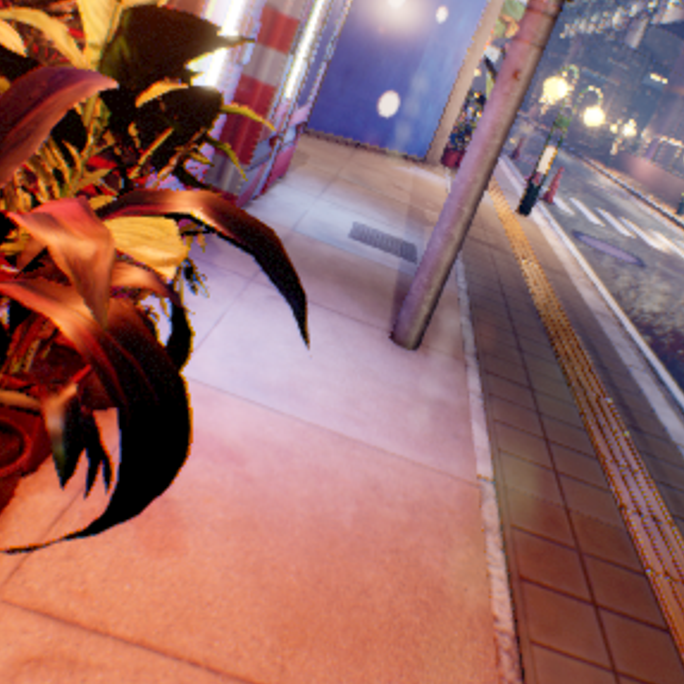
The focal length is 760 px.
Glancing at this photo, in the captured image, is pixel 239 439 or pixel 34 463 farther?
pixel 239 439

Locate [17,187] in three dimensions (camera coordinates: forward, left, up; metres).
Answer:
(2.12, 0.87, 0.43)

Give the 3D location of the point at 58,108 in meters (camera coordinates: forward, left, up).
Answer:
(1.85, 0.67, 0.57)

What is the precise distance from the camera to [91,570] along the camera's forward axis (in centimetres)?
249

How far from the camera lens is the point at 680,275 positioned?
1362 centimetres

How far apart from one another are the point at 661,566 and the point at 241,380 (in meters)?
2.16

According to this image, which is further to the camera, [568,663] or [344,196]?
[344,196]

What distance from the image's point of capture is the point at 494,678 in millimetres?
2649

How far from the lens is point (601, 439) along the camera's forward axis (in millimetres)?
4723

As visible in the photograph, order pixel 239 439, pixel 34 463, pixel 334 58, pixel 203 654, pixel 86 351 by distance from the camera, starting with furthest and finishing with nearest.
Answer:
pixel 334 58
pixel 239 439
pixel 34 463
pixel 203 654
pixel 86 351

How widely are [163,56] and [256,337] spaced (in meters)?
2.31

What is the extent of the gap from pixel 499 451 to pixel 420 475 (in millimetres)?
677

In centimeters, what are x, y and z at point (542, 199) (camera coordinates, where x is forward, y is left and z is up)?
(1619, -445, 318)

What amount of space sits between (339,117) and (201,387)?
330 inches

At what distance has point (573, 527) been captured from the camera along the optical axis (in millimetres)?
3667

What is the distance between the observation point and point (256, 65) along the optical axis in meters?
5.41

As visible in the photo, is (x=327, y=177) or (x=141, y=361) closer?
(x=141, y=361)

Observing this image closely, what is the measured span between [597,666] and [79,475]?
1.95 metres

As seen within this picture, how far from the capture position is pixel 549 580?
323 centimetres

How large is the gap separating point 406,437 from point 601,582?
3.63 ft

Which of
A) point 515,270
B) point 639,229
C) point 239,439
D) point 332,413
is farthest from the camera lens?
point 639,229

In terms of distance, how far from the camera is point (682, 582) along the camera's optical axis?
356cm

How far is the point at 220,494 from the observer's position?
3.01m
